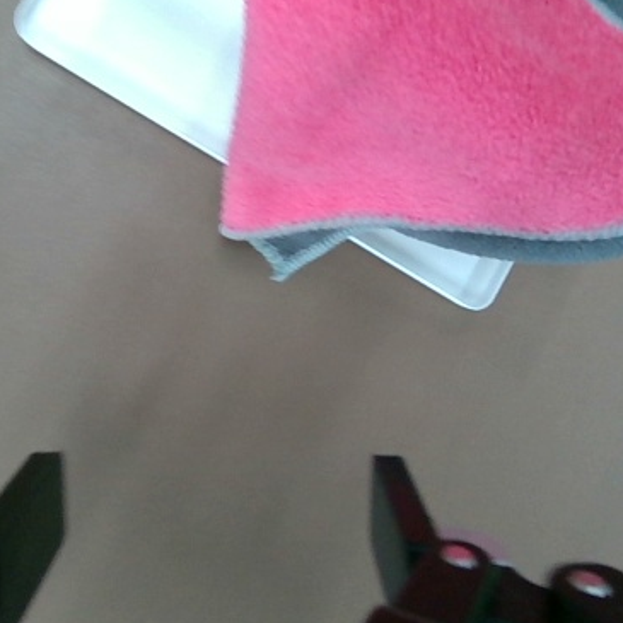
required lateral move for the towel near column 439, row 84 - right
